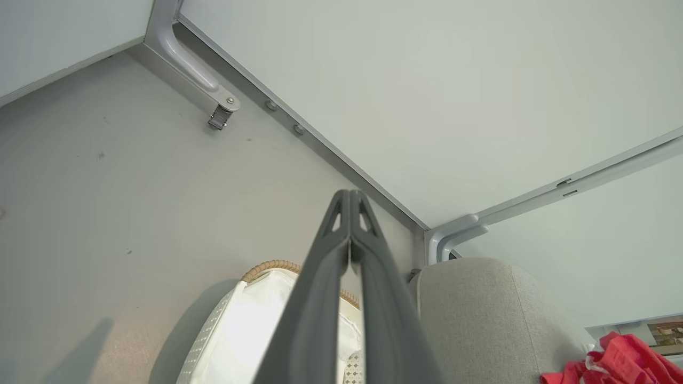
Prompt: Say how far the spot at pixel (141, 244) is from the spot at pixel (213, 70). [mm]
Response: 461 mm

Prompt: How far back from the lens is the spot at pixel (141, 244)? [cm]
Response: 40.2 cm

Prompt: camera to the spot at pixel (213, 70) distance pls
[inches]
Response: 25.9 in

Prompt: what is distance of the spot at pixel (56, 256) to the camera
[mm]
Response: 329 mm

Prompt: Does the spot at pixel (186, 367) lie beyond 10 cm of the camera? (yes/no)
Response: yes

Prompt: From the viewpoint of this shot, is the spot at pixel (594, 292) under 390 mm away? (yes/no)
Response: no

